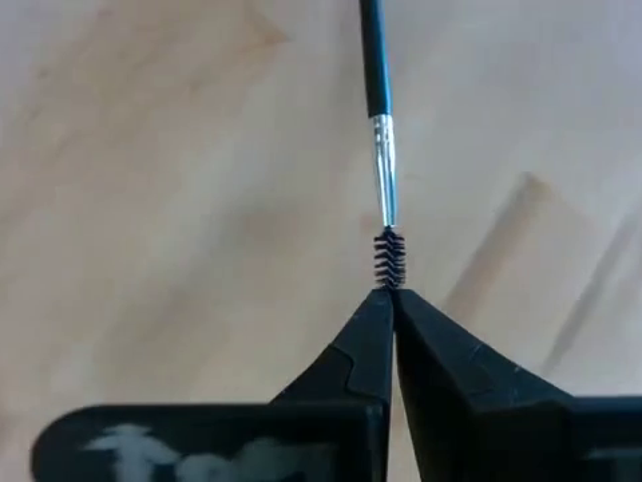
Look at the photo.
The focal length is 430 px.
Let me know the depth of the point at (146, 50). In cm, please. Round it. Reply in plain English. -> The distance between the lens and the point at (146, 50) is 13 centimetres.
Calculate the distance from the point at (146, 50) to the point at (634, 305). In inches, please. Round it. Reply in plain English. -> The distance from the point at (146, 50) to the point at (634, 305) is 7 inches.
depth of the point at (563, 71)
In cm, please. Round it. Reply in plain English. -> The distance from the camera to the point at (563, 71) is 15 centimetres.
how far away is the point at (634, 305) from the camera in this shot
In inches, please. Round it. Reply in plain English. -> The distance between the lens and the point at (634, 305) is 6 inches.
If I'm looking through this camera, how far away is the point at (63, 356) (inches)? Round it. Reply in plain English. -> In this image, the depth of the point at (63, 356) is roughly 5 inches.
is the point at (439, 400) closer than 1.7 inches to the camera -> nope
